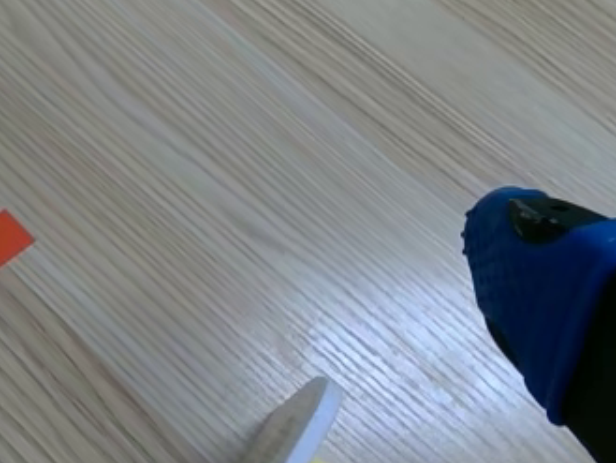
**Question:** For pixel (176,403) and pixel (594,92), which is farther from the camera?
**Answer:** Pixel (594,92).

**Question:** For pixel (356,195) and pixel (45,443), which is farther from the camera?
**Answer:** Pixel (356,195).

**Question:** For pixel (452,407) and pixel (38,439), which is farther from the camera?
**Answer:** Pixel (452,407).

